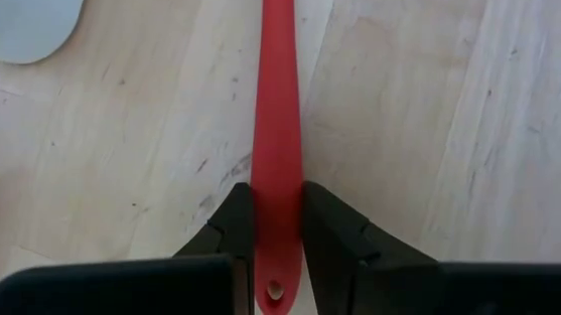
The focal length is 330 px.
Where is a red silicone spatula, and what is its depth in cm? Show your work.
Position in the image: (277, 167)
Edge pixels: (255, 133), (299, 133)
Apparent size = 299 - 255 = 44 px
Real size: about 1.2 cm
Distance from the camera = focal length * real size / apparent size = 330 * 1.2 / 44 = 9.0 cm
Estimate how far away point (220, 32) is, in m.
0.09
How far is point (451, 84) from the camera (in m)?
0.09
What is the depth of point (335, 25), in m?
0.09
